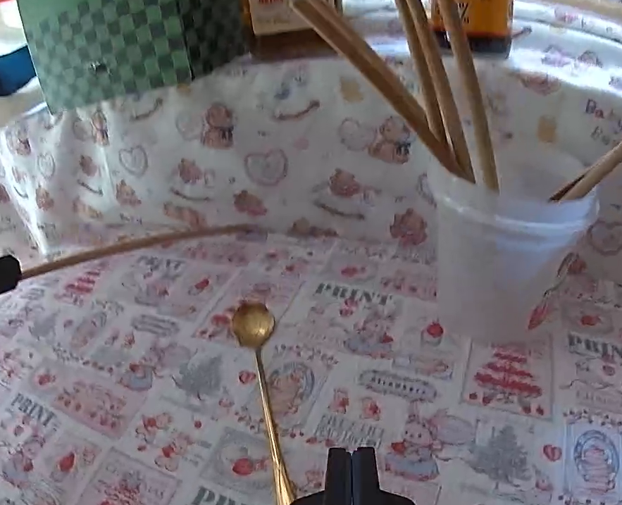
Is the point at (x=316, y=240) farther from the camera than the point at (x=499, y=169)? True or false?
True

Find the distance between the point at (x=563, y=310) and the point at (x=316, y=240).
0.200 m

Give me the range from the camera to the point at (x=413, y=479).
0.178 m

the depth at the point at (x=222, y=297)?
0.311 m

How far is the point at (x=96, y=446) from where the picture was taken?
0.213 m

